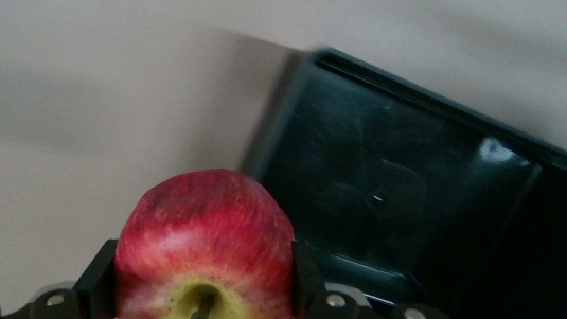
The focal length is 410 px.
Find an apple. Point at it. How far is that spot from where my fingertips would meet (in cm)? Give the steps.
Where the fingertips would meet: pixel (206, 273), depth ~ 16.4 cm
Apple: pixel (204, 262), depth ~ 13.3 cm
Ahead = object depth - fingertip depth = 13.3 - 16.4 = -3.1 cm
Right of the fingertips ~ 0.1 cm
Down from the fingertips ~ -1.6 cm
Distance = sqrt(ahead**2 + right**2 + down**2) = sqrt((-3.1)**2 + 0.1**2 + (-1.6)**2) = 3.5 cm
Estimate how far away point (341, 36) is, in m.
0.39
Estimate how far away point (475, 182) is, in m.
0.43
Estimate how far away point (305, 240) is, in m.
0.43
